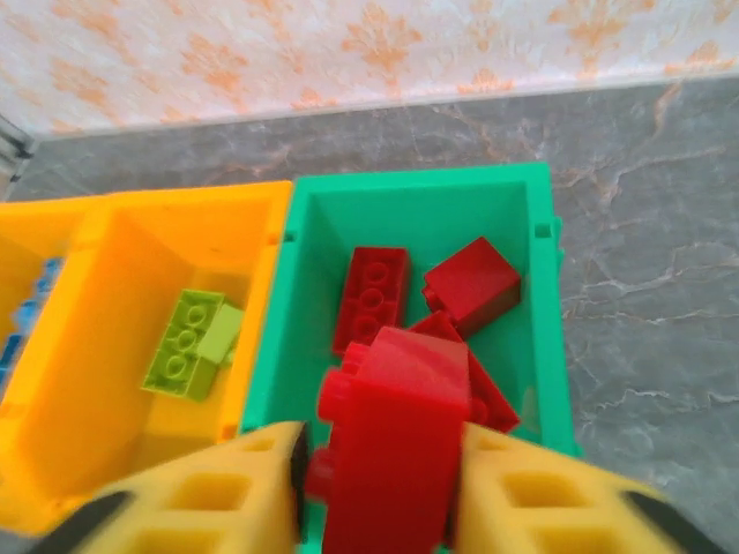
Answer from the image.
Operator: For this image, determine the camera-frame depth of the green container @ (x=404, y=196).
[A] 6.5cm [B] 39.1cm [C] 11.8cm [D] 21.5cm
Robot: [D]
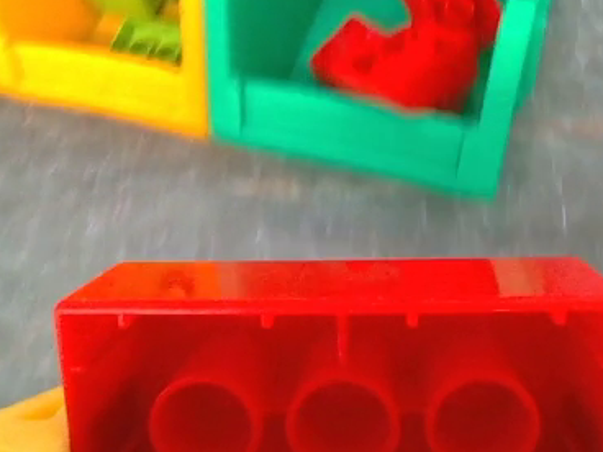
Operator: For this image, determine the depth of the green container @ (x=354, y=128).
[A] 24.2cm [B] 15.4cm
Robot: [A]
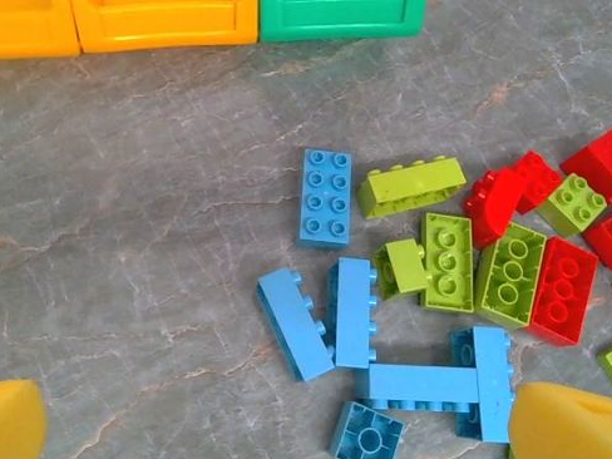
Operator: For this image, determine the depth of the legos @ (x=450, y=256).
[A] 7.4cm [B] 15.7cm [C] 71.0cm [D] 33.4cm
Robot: [D]
